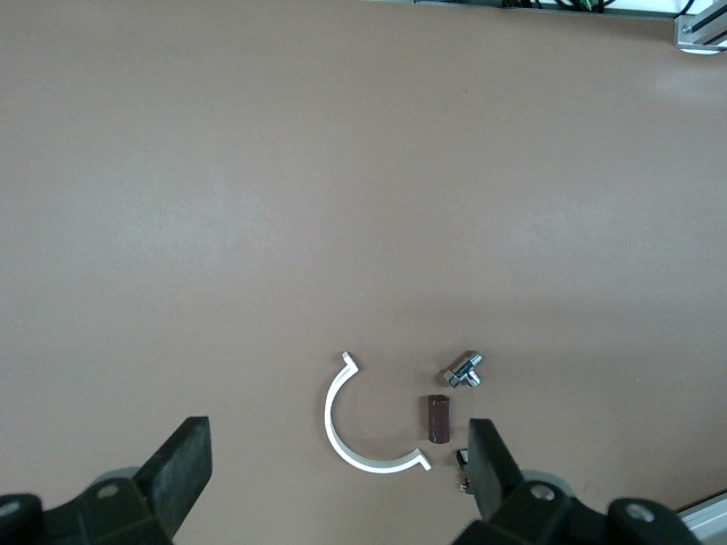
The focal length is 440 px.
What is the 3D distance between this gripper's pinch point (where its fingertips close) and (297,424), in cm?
48.1

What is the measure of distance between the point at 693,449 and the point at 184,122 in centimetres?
87.4

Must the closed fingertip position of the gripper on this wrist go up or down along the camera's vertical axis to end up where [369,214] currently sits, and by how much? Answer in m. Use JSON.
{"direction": "up", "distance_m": 0.150}

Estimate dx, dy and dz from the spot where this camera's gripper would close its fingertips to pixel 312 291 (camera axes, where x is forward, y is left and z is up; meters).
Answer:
(0.445, 0.064, 0.043)

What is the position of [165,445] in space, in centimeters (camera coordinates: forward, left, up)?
(13.1, 6.1, -5.1)

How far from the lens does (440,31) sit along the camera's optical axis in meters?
0.61

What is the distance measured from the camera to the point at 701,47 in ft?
2.02

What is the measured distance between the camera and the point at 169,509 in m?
0.12

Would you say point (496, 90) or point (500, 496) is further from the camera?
point (496, 90)

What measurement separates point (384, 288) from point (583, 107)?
15.11 inches

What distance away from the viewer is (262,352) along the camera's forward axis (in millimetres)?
608

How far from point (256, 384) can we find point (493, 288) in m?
0.36

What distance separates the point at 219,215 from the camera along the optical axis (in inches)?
23.52

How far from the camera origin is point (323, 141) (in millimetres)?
602

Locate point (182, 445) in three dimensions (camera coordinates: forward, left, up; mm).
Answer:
(131, 55, -51)

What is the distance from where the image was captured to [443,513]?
63.2 cm

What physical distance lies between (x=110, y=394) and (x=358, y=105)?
1.713 ft

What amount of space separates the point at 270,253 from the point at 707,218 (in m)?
0.64

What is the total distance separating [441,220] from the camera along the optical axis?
24.27 inches

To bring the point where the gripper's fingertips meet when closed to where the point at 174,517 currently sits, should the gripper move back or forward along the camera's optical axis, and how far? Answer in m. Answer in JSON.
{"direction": "back", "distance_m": 0.039}

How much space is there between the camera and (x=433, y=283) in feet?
2.03

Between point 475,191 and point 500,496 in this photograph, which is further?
point 475,191

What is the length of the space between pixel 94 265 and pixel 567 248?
2.154ft

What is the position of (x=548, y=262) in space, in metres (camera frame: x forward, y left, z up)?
(0.628, -0.259, 0.021)
